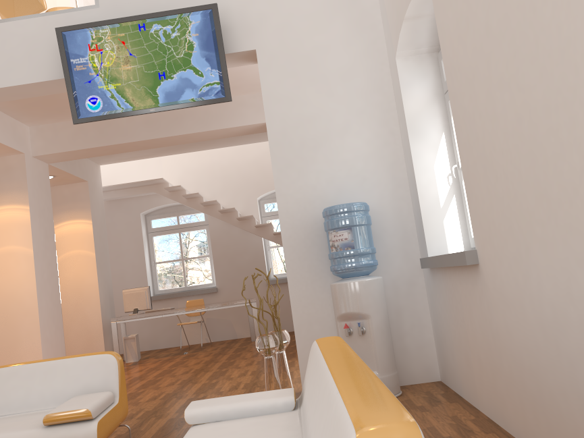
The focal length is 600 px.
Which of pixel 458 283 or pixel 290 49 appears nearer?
pixel 458 283

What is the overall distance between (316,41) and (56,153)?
164 inches

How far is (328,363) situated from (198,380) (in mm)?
4781

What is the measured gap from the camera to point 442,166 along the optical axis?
188 inches

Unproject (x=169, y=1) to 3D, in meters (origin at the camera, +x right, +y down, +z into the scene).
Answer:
(-1.09, -1.94, 5.26)

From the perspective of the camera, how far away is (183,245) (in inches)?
535

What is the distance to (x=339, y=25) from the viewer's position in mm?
5210

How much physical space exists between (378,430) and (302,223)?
12.6ft

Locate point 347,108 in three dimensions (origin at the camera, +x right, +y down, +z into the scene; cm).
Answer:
(47, -94, 513)

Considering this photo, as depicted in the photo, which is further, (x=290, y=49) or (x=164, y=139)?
(x=164, y=139)

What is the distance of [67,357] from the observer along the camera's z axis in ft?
12.9

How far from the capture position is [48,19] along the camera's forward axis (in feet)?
17.3

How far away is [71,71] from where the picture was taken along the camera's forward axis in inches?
199

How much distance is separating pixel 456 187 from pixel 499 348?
1.80 m

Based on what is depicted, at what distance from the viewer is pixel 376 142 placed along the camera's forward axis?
5100 millimetres

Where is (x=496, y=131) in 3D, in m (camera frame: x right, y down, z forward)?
(0.95, -0.40, 2.80)

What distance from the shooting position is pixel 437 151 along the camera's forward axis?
4773mm

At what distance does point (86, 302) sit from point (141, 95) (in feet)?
17.7

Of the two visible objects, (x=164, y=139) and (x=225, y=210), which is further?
(x=225, y=210)

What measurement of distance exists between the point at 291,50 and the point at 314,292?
6.87ft

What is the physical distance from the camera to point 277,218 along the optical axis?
38.8 ft

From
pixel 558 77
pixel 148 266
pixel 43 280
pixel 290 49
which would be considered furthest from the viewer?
pixel 148 266

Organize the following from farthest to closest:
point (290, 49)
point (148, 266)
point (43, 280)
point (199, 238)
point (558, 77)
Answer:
1. point (199, 238)
2. point (148, 266)
3. point (43, 280)
4. point (290, 49)
5. point (558, 77)
